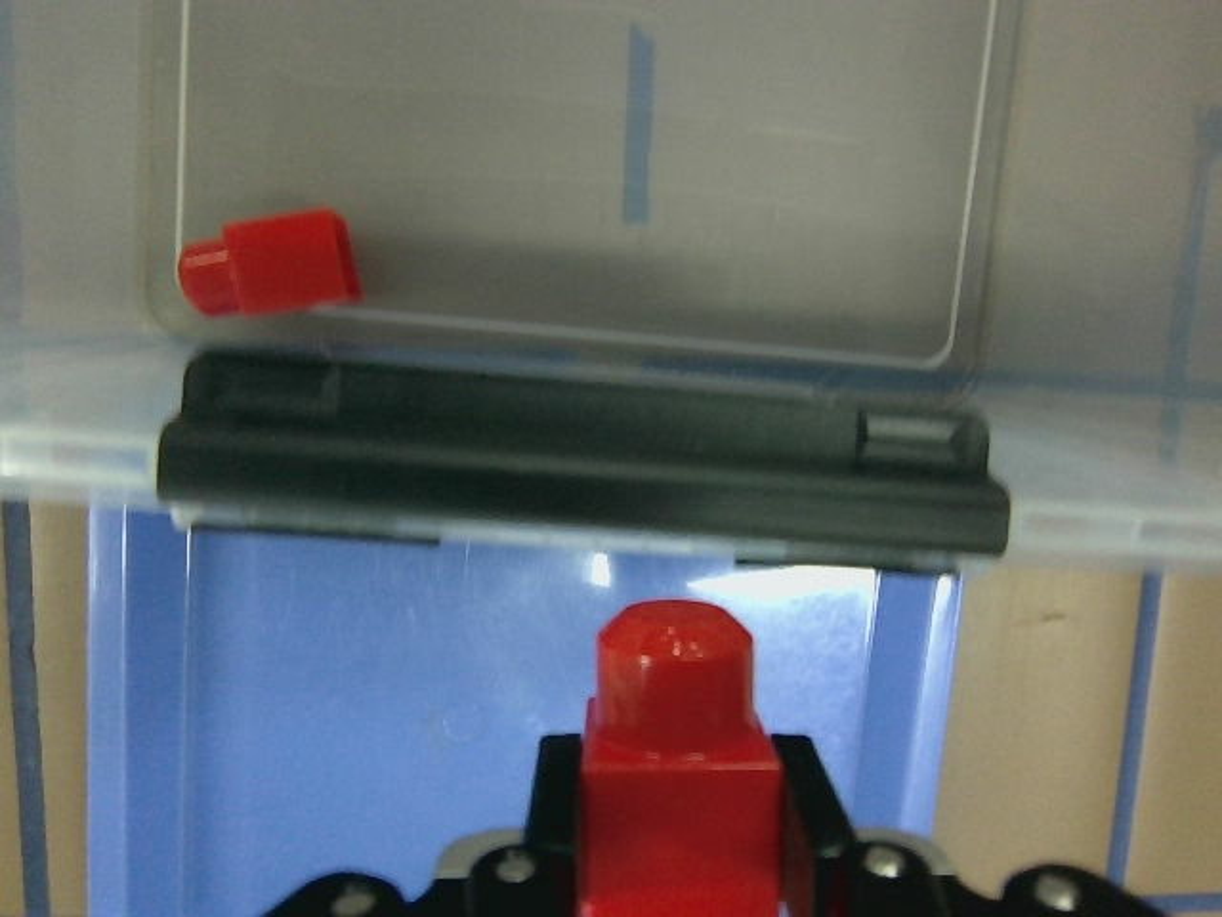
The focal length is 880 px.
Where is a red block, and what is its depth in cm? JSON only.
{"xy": [287, 262], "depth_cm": 30.0}
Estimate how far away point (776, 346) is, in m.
0.36
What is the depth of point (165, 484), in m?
0.17
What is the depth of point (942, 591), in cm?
35.9
